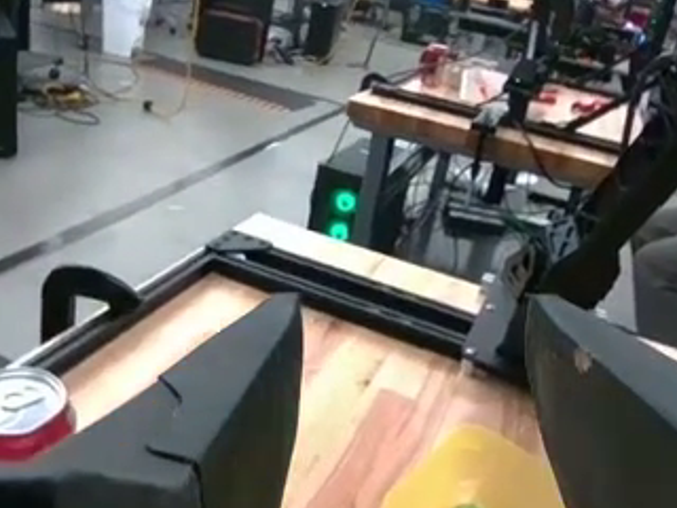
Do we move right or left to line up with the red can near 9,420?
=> Left
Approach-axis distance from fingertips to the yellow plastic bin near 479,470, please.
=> 31.6 cm
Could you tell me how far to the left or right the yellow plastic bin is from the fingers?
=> Right by 7.8 cm
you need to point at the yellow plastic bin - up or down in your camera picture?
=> Down
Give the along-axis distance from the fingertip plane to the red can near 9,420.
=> 20.6 cm
